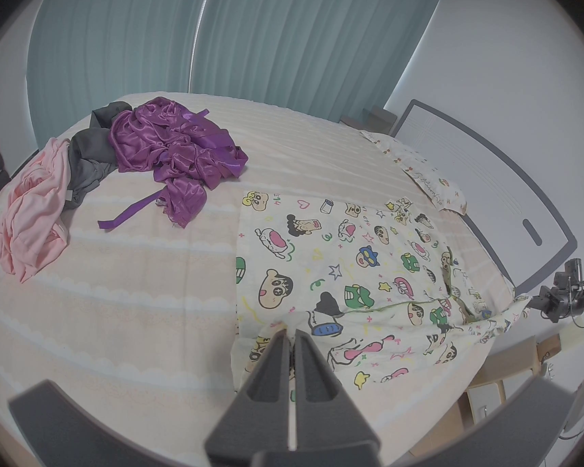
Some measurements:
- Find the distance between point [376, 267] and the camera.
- ~28.3 cm.
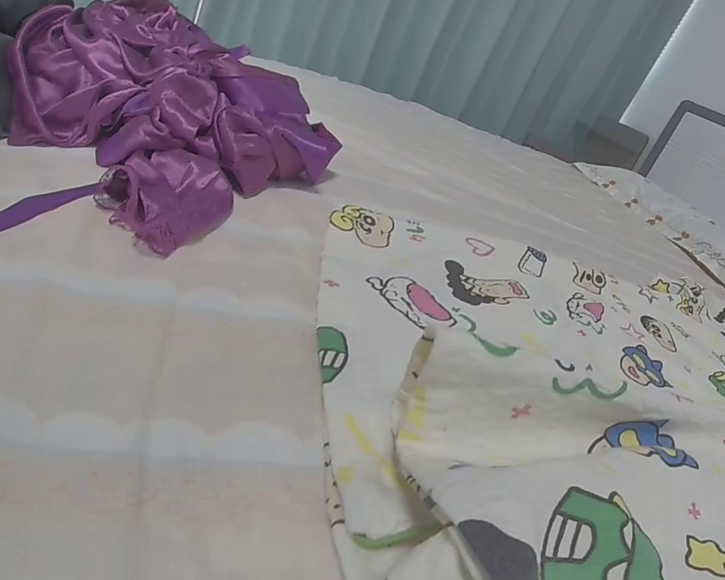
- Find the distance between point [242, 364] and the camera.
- ~16.0 cm.
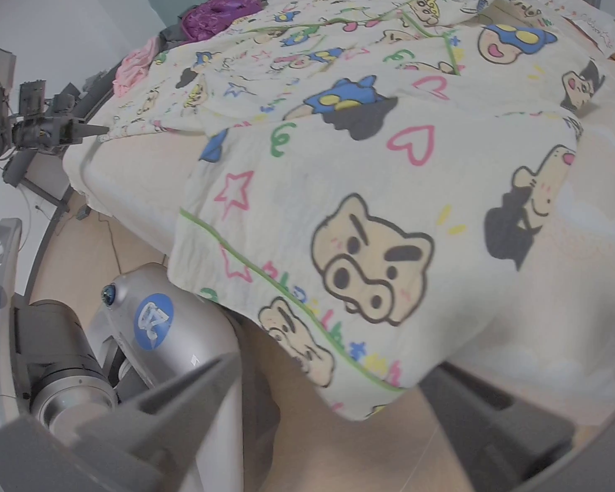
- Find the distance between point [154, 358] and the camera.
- ~27.3 cm.
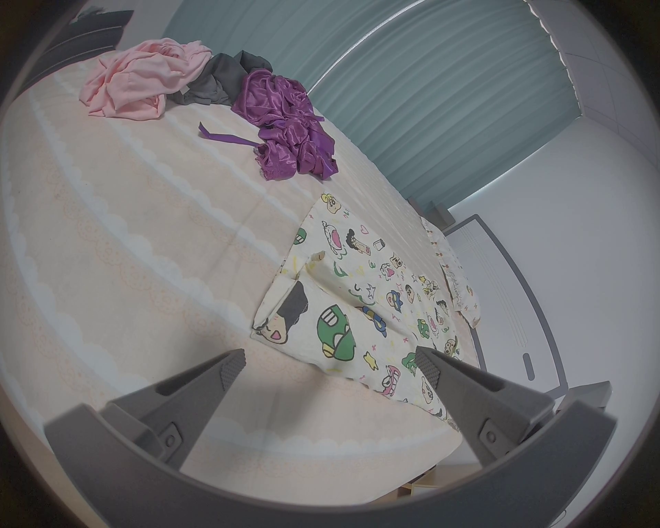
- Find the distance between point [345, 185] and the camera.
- ~44.1 cm.
